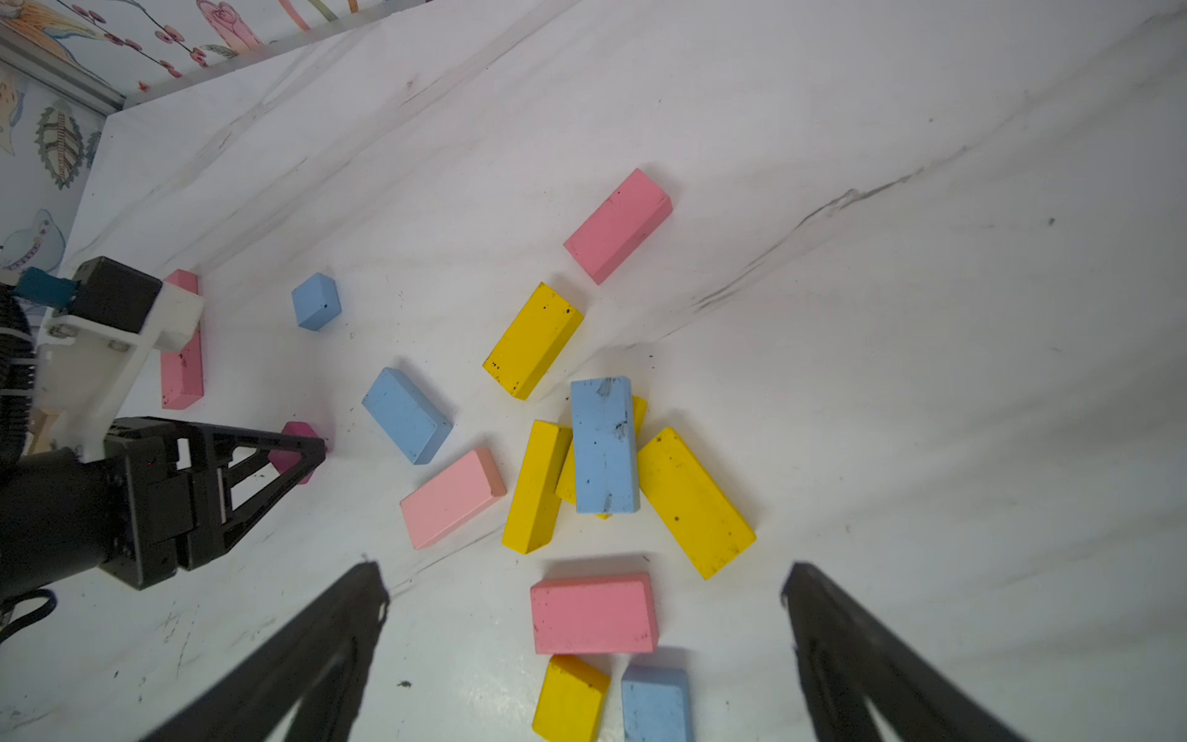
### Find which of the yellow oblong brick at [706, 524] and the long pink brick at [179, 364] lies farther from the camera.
the long pink brick

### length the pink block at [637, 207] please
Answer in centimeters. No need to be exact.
6 cm

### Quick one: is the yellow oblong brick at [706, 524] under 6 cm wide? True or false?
true

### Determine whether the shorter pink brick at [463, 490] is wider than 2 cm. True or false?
true

